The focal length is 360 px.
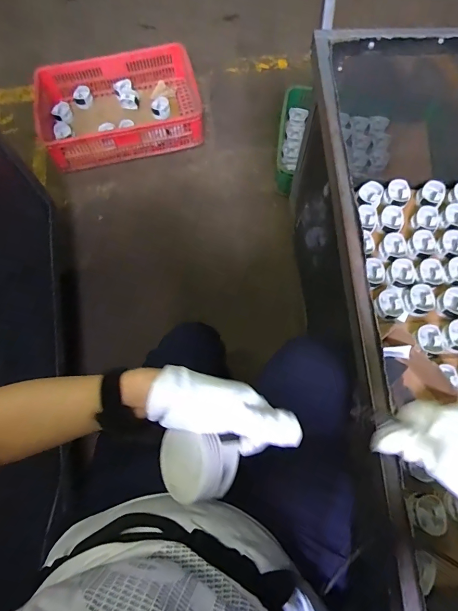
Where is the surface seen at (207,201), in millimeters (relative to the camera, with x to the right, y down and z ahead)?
(-82, -397, 1364)

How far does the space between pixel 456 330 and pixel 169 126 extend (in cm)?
118.2

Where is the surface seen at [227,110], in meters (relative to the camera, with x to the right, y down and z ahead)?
(-0.008, -0.850, 1.561)

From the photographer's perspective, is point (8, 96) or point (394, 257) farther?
point (8, 96)

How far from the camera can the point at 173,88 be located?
1525 millimetres

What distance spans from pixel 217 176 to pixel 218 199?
96 mm

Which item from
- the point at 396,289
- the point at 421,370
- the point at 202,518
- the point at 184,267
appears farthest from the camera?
the point at 184,267

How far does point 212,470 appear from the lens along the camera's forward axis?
0.328 m

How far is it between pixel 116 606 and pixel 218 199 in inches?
50.65

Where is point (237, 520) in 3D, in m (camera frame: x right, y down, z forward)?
(0.010, 0.257, 0.429)

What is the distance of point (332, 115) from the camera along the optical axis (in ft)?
2.105

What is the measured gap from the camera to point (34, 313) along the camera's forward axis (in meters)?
0.818

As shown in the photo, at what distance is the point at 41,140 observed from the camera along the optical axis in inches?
50.63

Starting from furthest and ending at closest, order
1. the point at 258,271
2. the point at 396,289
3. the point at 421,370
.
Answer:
the point at 258,271
the point at 396,289
the point at 421,370

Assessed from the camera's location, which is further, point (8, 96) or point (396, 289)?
point (8, 96)

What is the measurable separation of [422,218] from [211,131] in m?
0.918

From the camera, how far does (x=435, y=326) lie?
0.933 m

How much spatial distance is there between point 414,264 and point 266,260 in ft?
1.935

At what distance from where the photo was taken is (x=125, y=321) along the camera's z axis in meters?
1.221

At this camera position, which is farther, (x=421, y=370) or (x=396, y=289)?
(x=396, y=289)

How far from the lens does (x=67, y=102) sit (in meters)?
1.452

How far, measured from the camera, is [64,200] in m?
1.304

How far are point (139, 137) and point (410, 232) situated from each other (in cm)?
102.8
